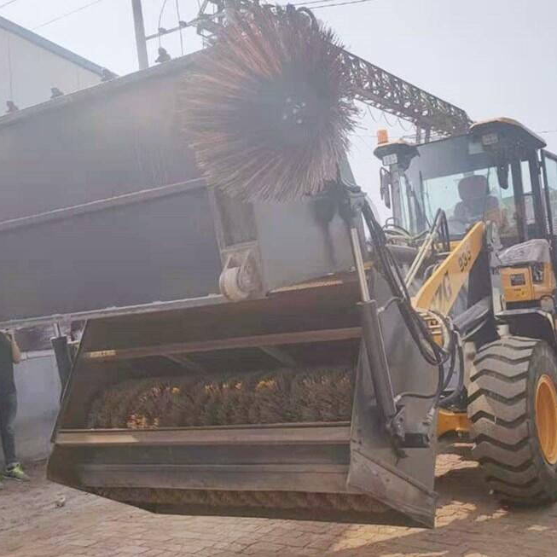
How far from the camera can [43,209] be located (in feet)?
13.0

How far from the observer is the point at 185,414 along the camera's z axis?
12.9ft

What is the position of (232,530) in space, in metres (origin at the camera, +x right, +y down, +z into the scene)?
(-0.31, 1.72, 5.27)

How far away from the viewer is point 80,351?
433 cm

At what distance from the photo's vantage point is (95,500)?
6836 millimetres

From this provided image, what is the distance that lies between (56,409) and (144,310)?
540 centimetres

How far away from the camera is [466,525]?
4780mm

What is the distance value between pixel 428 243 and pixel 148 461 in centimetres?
265

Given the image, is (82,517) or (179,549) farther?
(82,517)

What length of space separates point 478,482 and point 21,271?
3.62 meters

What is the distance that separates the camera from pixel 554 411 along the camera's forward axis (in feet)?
17.0

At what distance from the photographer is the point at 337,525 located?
201 inches

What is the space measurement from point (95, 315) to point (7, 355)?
14.0 feet

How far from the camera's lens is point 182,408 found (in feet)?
13.0

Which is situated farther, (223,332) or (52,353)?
(52,353)

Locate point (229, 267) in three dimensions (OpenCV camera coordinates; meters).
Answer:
(-0.21, -0.05, 3.20)

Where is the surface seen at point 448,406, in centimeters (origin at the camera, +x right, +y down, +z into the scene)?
(111, 84, 502)

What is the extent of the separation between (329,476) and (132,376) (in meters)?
1.56

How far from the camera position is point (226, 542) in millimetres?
5042

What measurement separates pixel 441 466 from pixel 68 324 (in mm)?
3431

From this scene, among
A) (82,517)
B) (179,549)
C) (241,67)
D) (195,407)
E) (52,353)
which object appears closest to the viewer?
(241,67)

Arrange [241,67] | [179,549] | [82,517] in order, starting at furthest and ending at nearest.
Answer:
[82,517]
[179,549]
[241,67]

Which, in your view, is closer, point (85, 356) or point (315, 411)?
point (315, 411)
